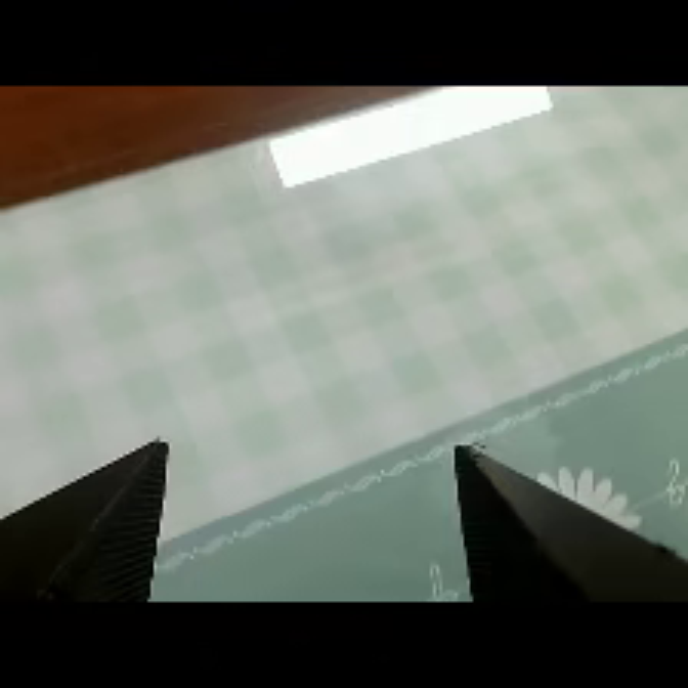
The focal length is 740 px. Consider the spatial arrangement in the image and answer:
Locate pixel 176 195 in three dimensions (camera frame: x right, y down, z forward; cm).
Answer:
(-14.4, -16.1, 73.9)

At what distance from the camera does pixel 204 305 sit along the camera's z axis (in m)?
0.691

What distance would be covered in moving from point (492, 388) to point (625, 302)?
0.175 meters

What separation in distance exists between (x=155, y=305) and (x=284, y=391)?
14.6 cm

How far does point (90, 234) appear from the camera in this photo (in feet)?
2.332

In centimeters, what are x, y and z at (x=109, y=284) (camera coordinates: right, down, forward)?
(-19.8, -6.7, 69.1)

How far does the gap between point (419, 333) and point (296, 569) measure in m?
0.247

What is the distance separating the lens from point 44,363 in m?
0.653

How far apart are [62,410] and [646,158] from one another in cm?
66.6

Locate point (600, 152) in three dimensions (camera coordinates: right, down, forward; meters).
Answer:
(0.309, -0.225, 0.814)

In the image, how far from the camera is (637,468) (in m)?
0.669

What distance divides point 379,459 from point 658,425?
268 mm

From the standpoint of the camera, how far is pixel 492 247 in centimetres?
74.9

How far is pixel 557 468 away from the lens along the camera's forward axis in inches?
26.03

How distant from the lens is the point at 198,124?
777 mm

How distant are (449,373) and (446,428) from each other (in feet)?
0.178

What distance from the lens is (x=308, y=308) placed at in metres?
0.700

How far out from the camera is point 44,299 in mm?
679
